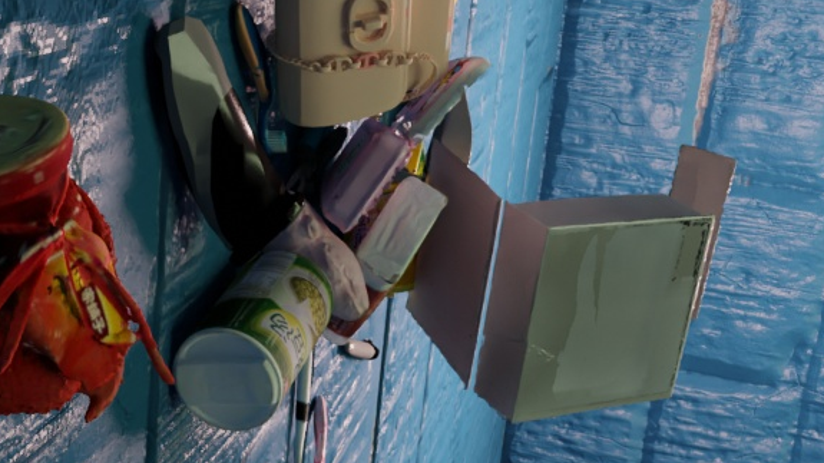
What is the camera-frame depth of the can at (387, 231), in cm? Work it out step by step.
Edge pixels: (441, 193), (367, 288)
True size across the line of sight ~ 10.4 cm
Size in pixels = sqrt((441 - 367)**2 + (288 - 193)**2) = 120 px
Focal length ~ 1310 px
Distance from the camera = focal length * true size / size in pixels = 1310 * 10.4 / 120 = 113.5 cm
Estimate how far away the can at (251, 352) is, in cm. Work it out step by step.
Edge pixels: (312, 261), (199, 418)
True size across the line of sight ~ 11.9 cm
Size in pixels = sqrt((312 - 199)**2 + (418 - 261)**2) = 193 px
Distance from the camera = focal length * true size / size in pixels = 1310 * 11.9 / 193 = 80.8 cm
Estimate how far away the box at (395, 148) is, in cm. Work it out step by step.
Edge pixels: (478, 56), (333, 229)
True size across the line of sight ~ 16.2 cm
Size in pixels = sqrt((478 - 333)**2 + (229 - 56)**2) = 226 px
Distance from the camera = focal length * true size / size in pixels = 1310 * 16.2 / 226 = 93.9 cm
